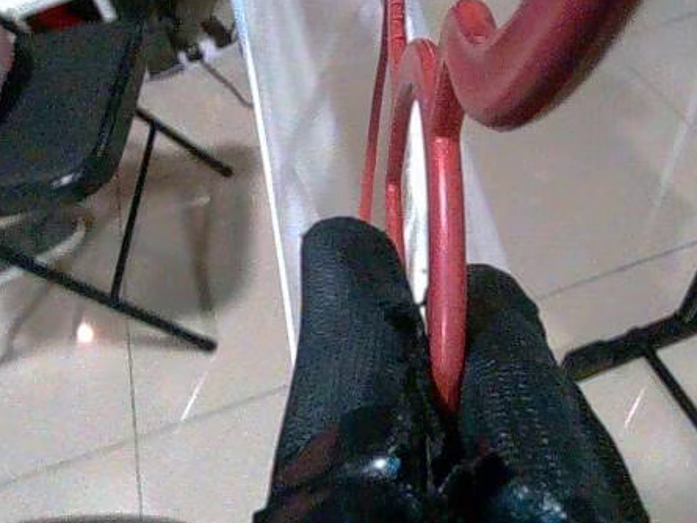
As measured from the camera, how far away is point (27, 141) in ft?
2.773

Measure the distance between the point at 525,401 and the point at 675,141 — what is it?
1.223m

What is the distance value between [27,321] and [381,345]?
126.3cm

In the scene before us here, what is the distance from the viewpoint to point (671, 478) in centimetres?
77.3

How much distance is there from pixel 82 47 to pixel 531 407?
1.070 m

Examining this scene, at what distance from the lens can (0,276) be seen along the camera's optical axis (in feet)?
4.164

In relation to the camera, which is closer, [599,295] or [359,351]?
[359,351]

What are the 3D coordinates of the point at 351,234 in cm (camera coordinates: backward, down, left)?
(-8.9, -0.4, 0.0)

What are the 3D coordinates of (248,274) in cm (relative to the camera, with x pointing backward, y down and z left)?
(-111.4, 2.2, 17.4)

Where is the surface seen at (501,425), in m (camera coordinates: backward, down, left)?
(-0.061, 0.016, -0.015)

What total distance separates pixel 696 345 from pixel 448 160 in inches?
36.79

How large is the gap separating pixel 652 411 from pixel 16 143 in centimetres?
91.2

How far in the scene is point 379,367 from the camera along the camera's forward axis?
2.51 inches

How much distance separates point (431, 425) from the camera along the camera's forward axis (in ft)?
0.202

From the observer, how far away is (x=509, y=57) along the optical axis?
0.201 ft

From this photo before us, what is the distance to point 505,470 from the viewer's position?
59 mm

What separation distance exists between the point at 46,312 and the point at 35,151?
451 millimetres

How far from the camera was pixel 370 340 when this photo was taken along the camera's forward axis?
67 millimetres

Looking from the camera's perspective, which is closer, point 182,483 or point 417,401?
point 417,401

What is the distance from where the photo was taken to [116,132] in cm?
85.0
